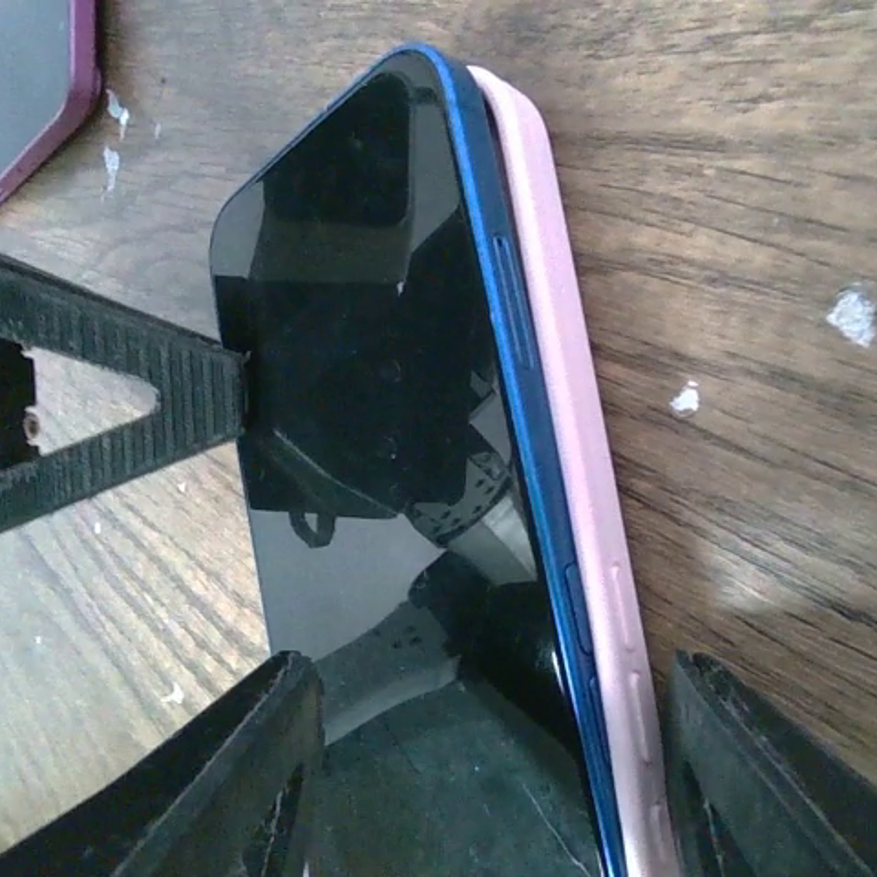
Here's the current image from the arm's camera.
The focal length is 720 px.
| the pink phone case at pixel (591, 492) left-right offset from the gripper axis (cm; positive means right) | 1.3 |
| the pink phone case at pixel (591, 492) depth along approach from the jaw tips (cm) | 1.2 |
